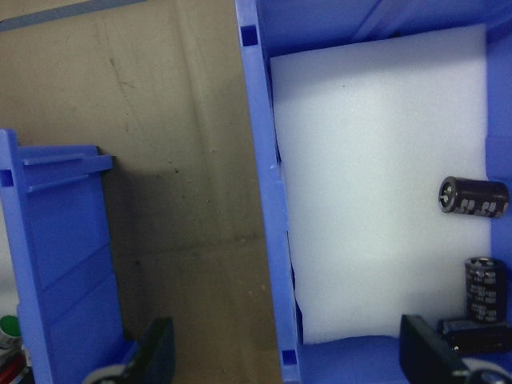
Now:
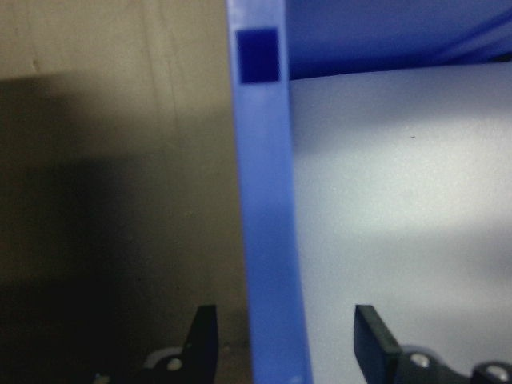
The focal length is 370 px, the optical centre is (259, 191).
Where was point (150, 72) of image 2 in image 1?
[184, 61]
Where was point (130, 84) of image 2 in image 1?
[172, 69]
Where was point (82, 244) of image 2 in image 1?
[145, 176]
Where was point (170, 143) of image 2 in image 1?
[199, 105]
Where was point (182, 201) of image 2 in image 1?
[208, 142]
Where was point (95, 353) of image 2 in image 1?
[156, 250]
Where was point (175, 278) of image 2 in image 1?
[206, 194]
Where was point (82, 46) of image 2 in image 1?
[141, 47]
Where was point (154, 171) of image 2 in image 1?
[189, 124]
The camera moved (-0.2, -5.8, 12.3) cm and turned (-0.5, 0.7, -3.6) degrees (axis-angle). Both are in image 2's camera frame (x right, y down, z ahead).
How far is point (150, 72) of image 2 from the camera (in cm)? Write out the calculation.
In image 1: (184, 61)
Lens distortion: small
With the camera's turn undone = (184, 61) rotated by (0.5, -0.7, 3.6) degrees = (188, 52)
Shift in x = 188 - 150 = 38 px
Pixels from centre = 188 - 259 = -71 px
Depth = (focal length * move right - pixels from centre * move ahead) / shift = (370 * (-0.2) - (-71) * 12.3) / 38 = (-74 - (-873.3)) / 38 = 799.3 / 38 = 21.0 cm
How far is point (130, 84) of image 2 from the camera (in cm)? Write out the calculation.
In image 1: (172, 69)
Lens distortion: small
With the camera's turn undone = (172, 69) rotated by (0.5, -0.7, 3.6) degrees = (175, 60)
Shift in x = 175 - 130 = 45 px
Pixels from centre = 175 - 259 = -84 px
Depth = (focal length * move right - pixels from centre * move ahead) / shift = (370 * (-0.2) - (-84) * 12.3) / 45 = (-74 - (-1033.2)) / 45 = 959.2 / 45 = 21.3 cm
